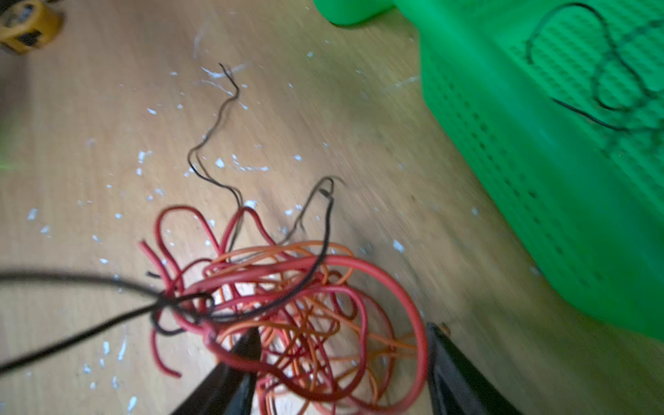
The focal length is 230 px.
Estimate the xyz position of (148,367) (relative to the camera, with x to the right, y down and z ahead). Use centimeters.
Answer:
(-13.0, 10.4, 15.8)

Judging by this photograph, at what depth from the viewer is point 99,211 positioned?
20.5 centimetres

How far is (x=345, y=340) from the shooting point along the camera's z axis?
14.7 centimetres

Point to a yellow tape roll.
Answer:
(26, 26)

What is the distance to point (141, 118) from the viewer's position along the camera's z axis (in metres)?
0.233

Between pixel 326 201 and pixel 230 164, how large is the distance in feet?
0.304

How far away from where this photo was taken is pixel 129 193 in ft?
0.677

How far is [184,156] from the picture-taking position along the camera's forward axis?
0.692 ft

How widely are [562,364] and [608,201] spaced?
0.120m

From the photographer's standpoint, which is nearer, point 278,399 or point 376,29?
point 278,399

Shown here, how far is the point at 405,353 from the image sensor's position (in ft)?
0.455

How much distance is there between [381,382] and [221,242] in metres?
0.138

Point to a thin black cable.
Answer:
(327,230)

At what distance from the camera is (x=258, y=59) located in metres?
0.237

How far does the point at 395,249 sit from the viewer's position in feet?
0.524

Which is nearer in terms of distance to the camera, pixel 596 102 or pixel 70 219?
pixel 596 102

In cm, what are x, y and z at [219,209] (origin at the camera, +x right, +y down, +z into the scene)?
(-9.7, 0.4, 18.9)

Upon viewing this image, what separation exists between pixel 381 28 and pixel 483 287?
0.230 m
